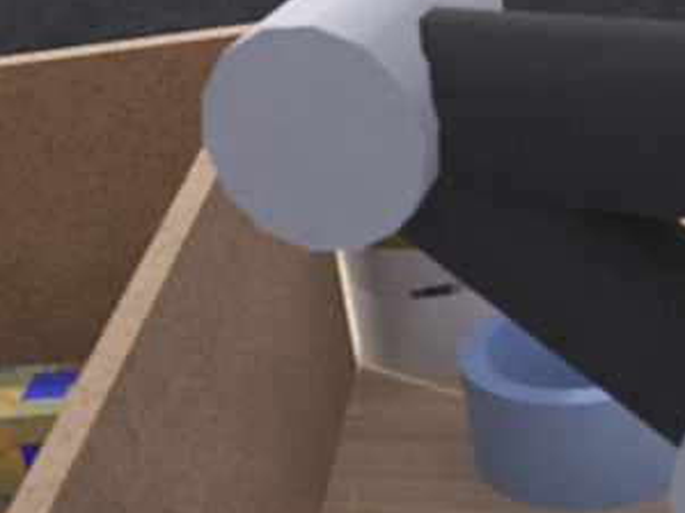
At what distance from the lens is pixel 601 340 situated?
373mm

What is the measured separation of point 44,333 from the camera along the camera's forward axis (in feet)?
2.609

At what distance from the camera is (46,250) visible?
0.776 m

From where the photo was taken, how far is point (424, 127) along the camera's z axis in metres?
0.360

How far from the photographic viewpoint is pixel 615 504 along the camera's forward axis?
653mm

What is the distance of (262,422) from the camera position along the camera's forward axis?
0.601 meters

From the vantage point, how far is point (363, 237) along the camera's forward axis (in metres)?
0.376

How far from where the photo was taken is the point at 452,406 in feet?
2.440

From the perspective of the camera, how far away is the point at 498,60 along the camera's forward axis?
1.180 ft
